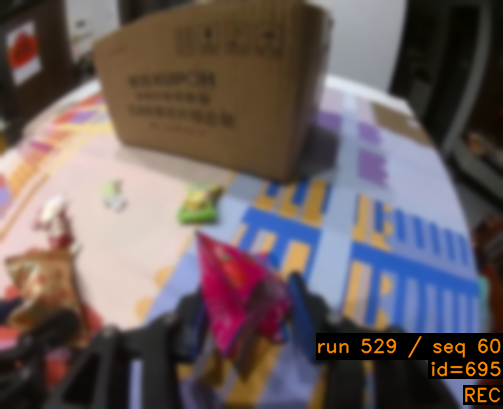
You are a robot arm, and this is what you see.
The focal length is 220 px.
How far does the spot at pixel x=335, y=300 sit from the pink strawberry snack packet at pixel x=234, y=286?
About 8.3 cm, straight-line.
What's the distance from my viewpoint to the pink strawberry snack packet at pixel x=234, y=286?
Looks like 7.5 cm.
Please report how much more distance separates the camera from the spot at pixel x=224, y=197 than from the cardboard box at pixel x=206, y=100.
2.8 cm farther.
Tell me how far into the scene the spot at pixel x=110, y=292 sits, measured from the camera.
Roughly 12.1 cm.
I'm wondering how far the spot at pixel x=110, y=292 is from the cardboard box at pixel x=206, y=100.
approx 16.1 cm
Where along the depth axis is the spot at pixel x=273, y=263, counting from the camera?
The camera is 13.2 cm from the spot at pixel x=273, y=263.
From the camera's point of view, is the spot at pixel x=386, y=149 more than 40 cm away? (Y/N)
N
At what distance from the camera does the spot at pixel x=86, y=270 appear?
It's 13.0 cm away.
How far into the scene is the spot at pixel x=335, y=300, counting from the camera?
It's about 12.2 cm away.
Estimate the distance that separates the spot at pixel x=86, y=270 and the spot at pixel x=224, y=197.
I get 13.3 cm.
